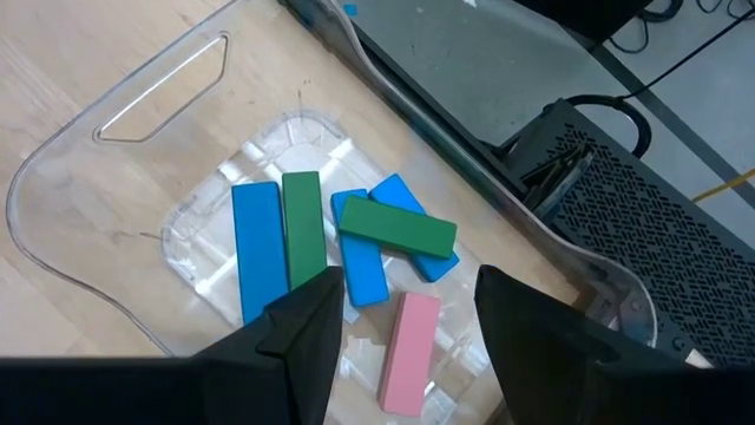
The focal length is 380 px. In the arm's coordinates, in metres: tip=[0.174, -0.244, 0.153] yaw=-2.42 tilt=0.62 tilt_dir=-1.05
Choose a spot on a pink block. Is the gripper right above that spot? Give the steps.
Pink block: at (407, 364)
Spot straight below the gripper: (367, 295)
Error right in the picture ≈ 0.026 m
Error up in the picture ≈ -0.043 m
Picture right, in the arm's axes = (cos(yaw), sin(yaw)) = (cos(-2.42), sin(-2.42)) = (-0.751, -0.661)
Picture up, in the arm's axes = (-sin(yaw), cos(yaw)) = (0.661, -0.751)
Move = error right · picture right + error up · picture up = 0.026 · (-0.751, -0.661) + (-0.043) · (0.661, -0.751) = (-0.048, 0.015) m
New position = tip + move = (0.174, -0.244) + (-0.048, 0.015) = (0.126, -0.229) m
Distance to move = √((-0.048)² + 0.015²) = 0.050 m
Lined up (within 0.02 m)? 0.050 ≥ 0.02, so no
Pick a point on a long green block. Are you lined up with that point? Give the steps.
Long green block: at (415, 234)
Spot straight below the gripper: (367, 295)
Error right in the picture ≈ 0.029 m
Error up in the picture ≈ 0.037 m
Picture right, in the arm's axes = (cos(yaw), sin(yaw)) = (cos(-2.42), sin(-2.42)) = (-0.751, -0.661)
Picture up, in the arm's axes = (-sin(yaw), cos(yaw)) = (0.661, -0.751)
Move = error right · picture right + error up · picture up = 0.029 · (-0.751, -0.661) + 0.037 · (0.661, -0.751) = (0.003, -0.047) m
New position = tip + move = (0.174, -0.244) + (0.003, -0.047) = (0.177, -0.291) m
Distance to move = √(0.003² + (-0.047)²) = 0.047 m
Lined up (within 0.02 m)? 0.047 ≥ 0.02, so no
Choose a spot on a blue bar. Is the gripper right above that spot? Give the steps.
Blue bar: at (257, 220)
Spot straight below the gripper: (367, 295)
Error right in the picture ≈ -0.070 m
Error up in the picture ≈ 0.046 m
Picture right, in the arm's axes = (cos(yaw), sin(yaw)) = (cos(-2.42), sin(-2.42)) = (-0.751, -0.661)
Picture up, in the arm's axes = (-sin(yaw), cos(yaw)) = (0.661, -0.751)
Move = error right · picture right + error up · picture up = -0.070 · (-0.751, -0.661) + 0.046 · (0.661, -0.751) = (0.083, 0.012) m
New position = tip + move = (0.174, -0.244) + (0.083, 0.012) = (0.257, -0.232) m
Distance to move = √(0.083² + 0.012²) = 0.084 m
Lined up (within 0.02 m)? 0.084 ≥ 0.02, so no
